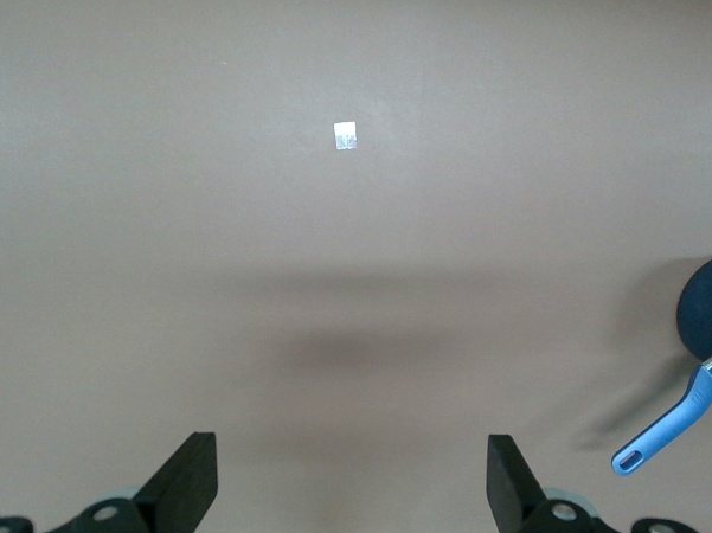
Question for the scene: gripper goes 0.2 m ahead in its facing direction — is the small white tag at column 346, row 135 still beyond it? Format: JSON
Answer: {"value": true}
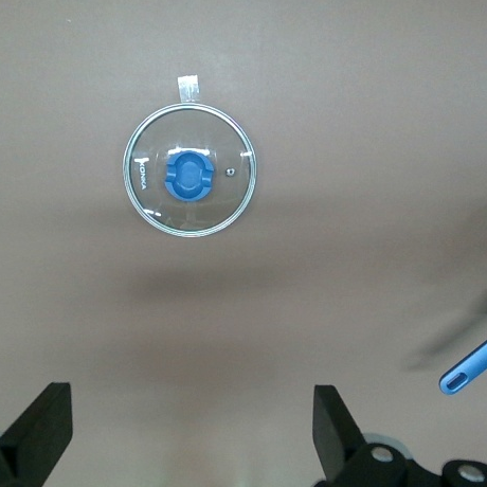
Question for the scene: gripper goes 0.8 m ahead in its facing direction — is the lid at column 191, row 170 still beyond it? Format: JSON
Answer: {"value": false}
